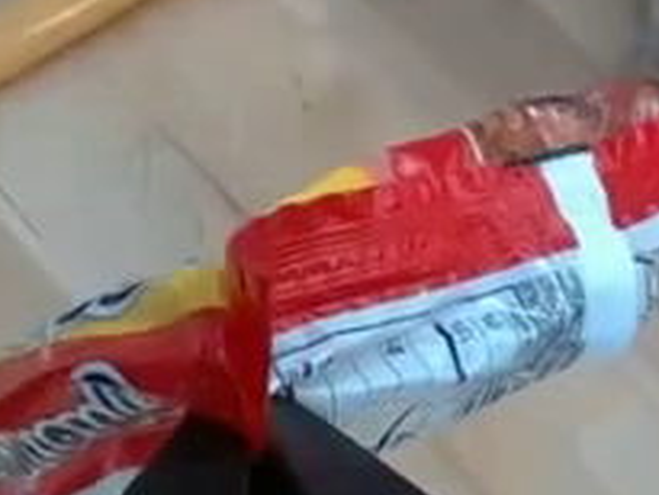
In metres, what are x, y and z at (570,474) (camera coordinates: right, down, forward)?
(0.054, 0.053, 0.252)

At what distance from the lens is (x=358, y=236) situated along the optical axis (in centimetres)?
11.7

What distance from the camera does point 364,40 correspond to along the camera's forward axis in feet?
0.86

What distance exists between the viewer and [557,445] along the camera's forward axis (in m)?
0.25

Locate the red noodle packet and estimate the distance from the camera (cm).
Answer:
(384, 332), 11.4 cm

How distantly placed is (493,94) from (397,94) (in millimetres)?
23

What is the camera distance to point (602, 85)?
26.5 cm

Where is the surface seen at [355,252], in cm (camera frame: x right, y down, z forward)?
(0.2, 0.1, 11.5)

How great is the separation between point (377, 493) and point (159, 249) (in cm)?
17.9

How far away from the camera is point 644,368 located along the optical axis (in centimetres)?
25.6

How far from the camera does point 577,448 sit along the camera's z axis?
252 millimetres

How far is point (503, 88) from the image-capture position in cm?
26.3

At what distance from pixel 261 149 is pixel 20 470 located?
153 millimetres

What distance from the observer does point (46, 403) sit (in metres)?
0.11
